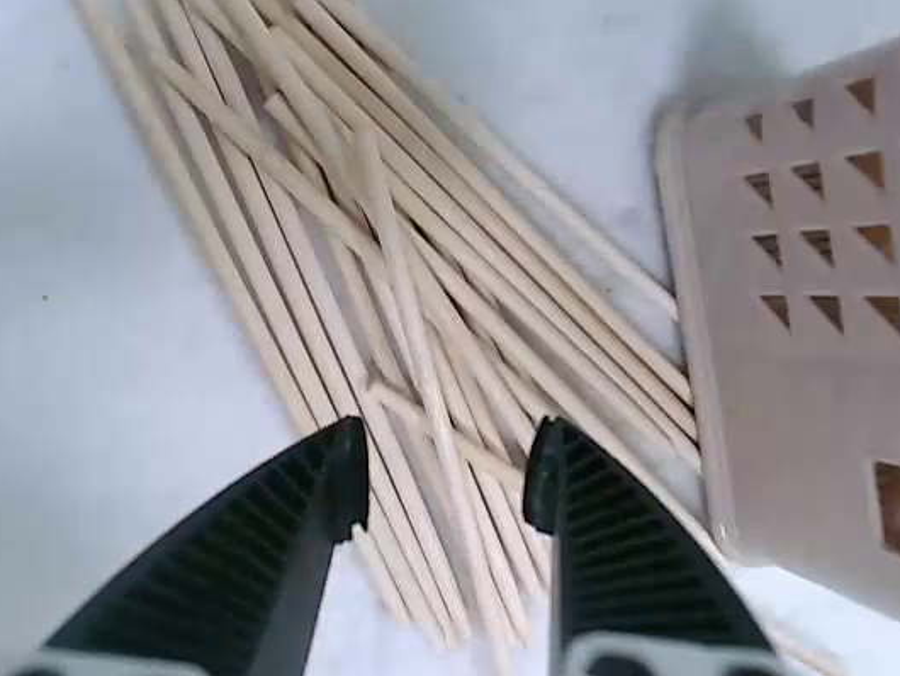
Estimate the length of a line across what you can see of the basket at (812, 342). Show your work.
Real size ≈ 13.0 cm
Opposite edges: (796, 78), (796, 574)
Size in pixels = 574 - 78 = 496 px
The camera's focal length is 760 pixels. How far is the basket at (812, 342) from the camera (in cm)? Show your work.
Distance = focal length * real size / size in pixels = 760 * 13.0 / 496 = 19.9 cm
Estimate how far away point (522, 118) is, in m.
0.224
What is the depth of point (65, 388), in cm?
19.2
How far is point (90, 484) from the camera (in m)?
0.194
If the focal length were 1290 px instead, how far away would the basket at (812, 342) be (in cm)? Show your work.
Distance = focal length * real size / size in pixels = 1290 * 13.0 / 496 = 33.8 cm
